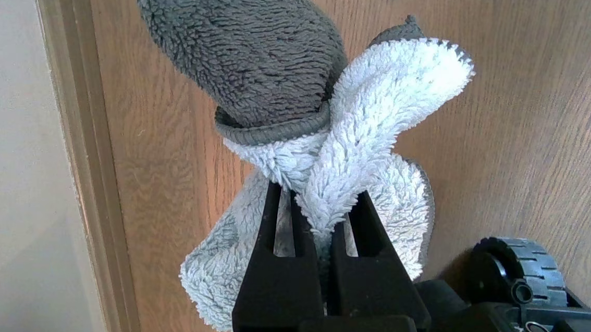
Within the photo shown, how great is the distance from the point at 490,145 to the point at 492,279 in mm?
186

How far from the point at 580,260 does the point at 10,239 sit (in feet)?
2.61

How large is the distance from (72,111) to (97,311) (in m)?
0.30

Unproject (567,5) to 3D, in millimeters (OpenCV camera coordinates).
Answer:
(323, -191, 419)

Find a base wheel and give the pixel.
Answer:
(517,274)

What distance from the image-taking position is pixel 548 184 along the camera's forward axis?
51.6 cm

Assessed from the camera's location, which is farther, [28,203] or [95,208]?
[95,208]

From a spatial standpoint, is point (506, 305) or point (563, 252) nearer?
point (506, 305)

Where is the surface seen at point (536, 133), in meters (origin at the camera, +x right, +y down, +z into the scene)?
(0.335, -0.045, 0.485)

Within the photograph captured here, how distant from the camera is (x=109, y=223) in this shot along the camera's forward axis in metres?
0.48

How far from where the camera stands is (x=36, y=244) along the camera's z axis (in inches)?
14.15

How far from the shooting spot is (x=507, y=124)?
0.48m

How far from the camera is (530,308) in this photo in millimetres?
379

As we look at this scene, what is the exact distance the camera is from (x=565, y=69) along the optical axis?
450mm

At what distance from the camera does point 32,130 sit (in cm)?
33.8

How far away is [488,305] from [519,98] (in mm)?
274

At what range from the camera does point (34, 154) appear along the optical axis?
1.131 ft

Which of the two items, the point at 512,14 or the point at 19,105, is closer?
the point at 19,105
